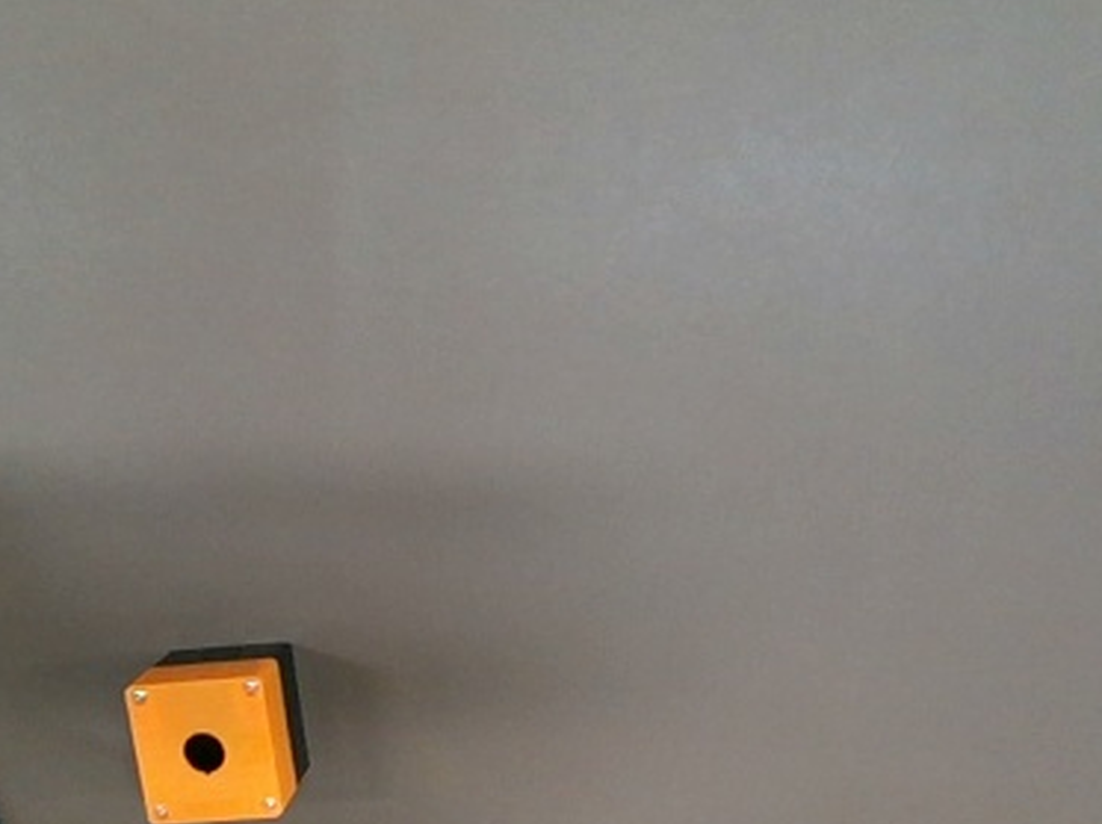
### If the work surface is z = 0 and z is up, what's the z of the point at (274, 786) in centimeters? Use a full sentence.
The point at (274, 786) is 6.1 cm above the work surface.

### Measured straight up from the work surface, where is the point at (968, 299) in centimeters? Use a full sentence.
The point at (968, 299) is 0.0 cm above the work surface.

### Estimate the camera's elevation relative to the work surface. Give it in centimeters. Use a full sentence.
The camera is 60.9 cm above the work surface.

